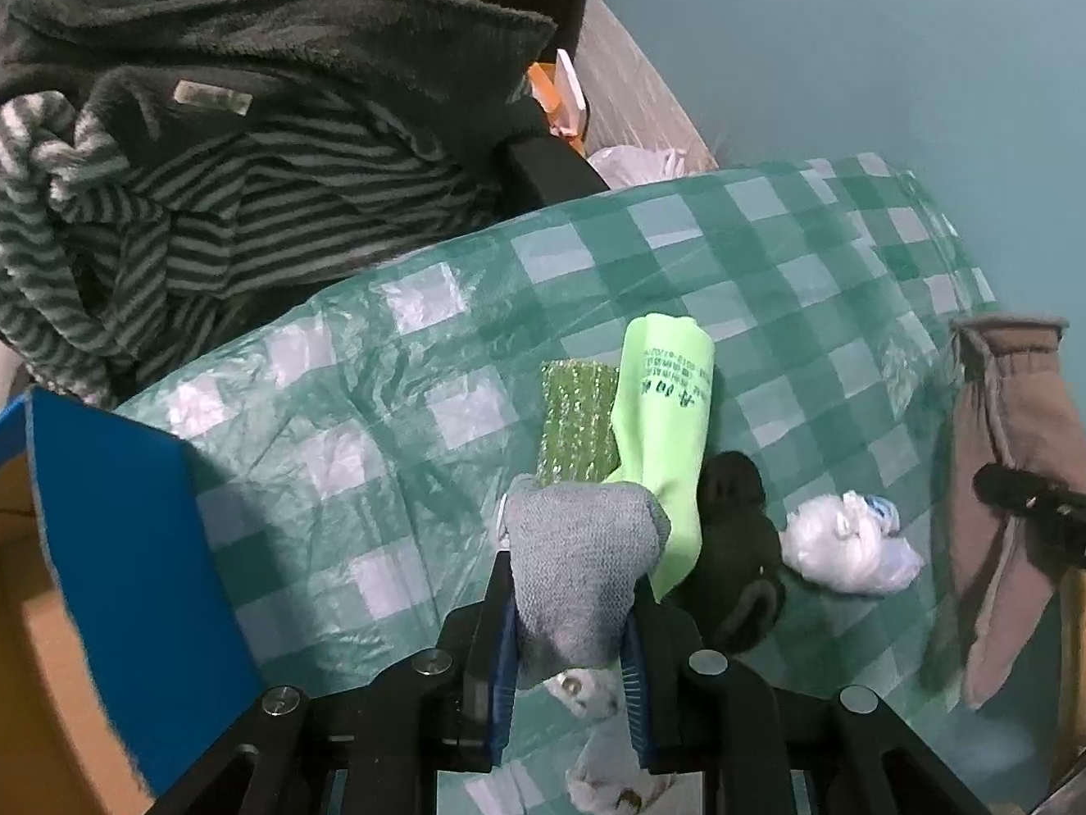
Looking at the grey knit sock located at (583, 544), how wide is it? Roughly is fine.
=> 0.03 meters.
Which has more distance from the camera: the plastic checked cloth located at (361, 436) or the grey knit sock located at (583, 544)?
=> The plastic checked cloth.
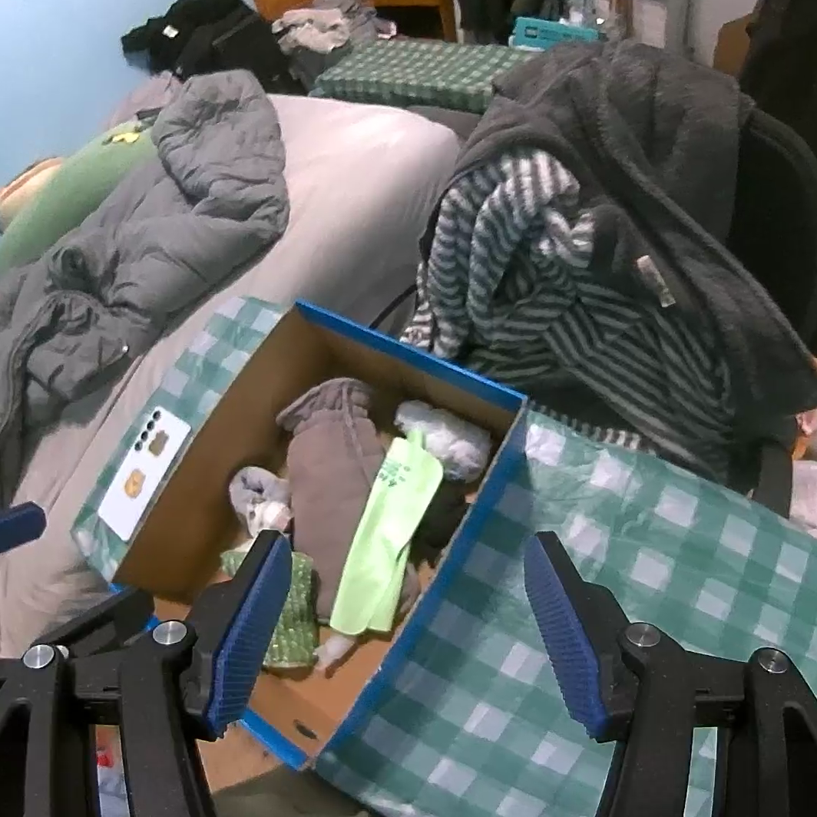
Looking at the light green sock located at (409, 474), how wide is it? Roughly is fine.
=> 0.04 meters.
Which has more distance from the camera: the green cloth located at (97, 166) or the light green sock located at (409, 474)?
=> The green cloth.
